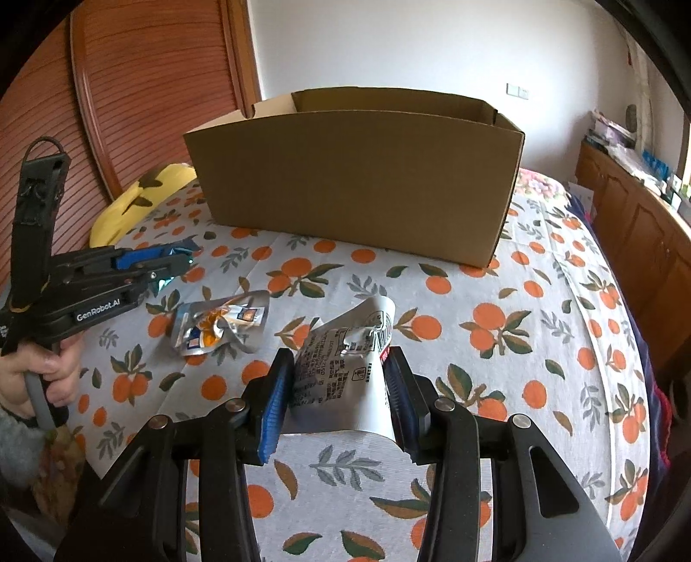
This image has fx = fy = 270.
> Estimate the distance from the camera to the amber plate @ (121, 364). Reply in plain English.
I can't spot any amber plate.
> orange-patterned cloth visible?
Yep.
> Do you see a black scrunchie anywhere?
Nope.
